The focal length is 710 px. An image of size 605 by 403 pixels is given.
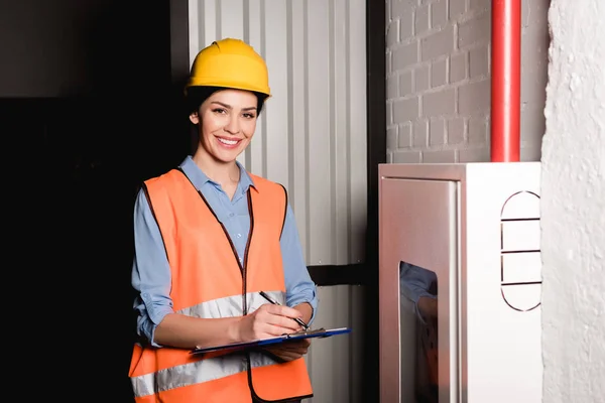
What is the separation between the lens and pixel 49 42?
12.6 feet

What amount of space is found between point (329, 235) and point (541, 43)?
1.21 meters

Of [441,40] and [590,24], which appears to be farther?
[441,40]

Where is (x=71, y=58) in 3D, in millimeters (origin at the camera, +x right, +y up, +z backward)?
(-1262, 778, -3891)

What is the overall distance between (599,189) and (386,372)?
0.86 m

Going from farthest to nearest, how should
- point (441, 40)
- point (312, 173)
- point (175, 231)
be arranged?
point (312, 173), point (441, 40), point (175, 231)

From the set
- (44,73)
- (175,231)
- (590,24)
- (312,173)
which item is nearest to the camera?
(590,24)

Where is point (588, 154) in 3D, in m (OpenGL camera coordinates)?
(0.57, 0.09, -1.43)

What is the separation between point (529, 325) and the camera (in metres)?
1.56

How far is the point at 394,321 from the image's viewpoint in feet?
6.39

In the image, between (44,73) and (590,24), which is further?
(44,73)

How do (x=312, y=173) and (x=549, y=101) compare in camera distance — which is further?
(x=312, y=173)

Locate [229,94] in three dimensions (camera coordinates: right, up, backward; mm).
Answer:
(-187, 275, -1827)

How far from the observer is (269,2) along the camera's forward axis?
8.61 ft

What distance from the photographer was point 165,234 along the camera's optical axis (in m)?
1.74

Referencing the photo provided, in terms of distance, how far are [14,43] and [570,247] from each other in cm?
328

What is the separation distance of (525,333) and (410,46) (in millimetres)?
1276

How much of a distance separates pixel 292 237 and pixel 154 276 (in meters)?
0.44

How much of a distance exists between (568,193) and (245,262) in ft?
2.58

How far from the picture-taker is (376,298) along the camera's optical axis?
2787 millimetres

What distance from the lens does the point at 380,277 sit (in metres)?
2.03

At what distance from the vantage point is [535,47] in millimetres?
1806

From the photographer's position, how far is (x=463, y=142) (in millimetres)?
2152
